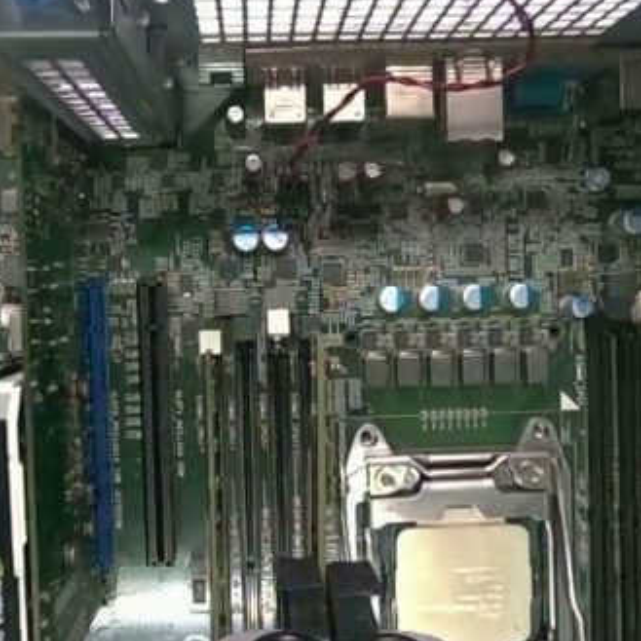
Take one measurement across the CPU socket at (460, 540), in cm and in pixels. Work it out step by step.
Real size ≈ 7.2 cm
Opposite edges: (349, 549), (570, 533)
Apparent size = √((570 − 349)² + (549 − 533)²) = 222 px
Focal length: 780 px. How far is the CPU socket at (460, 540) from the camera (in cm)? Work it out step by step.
Depth = focal length × real size / apparent size = 780 × 7.2 / 222 = 25.3 cm
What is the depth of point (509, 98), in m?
0.243
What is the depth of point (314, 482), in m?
0.248
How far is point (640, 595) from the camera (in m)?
0.251
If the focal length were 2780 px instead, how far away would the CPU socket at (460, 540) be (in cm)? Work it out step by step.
Depth = focal length × real size / apparent size = 2780 × 7.2 / 222 = 90.2 cm
